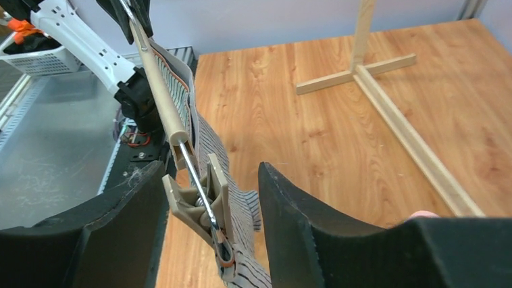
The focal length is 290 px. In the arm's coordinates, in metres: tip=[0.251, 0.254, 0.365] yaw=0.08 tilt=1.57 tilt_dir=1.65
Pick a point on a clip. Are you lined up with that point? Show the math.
Clip: pixel (198, 203)
Spot straight below the gripper: (211, 168)
Error right in the picture ≈ -0.004 m
Error up in the picture ≈ -0.022 m
Picture right, in the arm's axes = (cos(yaw), sin(yaw)) = (cos(0.08), sin(0.08)) = (0.997, 0.080)
Picture up, in the arm's axes = (-sin(yaw), cos(yaw)) = (-0.080, 0.997)
Move = error right · picture right + error up · picture up = -0.004 · (0.997, 0.080) + (-0.022) · (-0.080, 0.997) = (-0.002, -0.022) m
Target = tip + move = (0.251, 0.254) + (-0.002, -0.022) = (0.249, 0.232) m
Length of the move = √((-0.002)² + (-0.022)²) = 0.022 m
Lined up (within 0.02 m)? 0.022 ≥ 0.02, so no
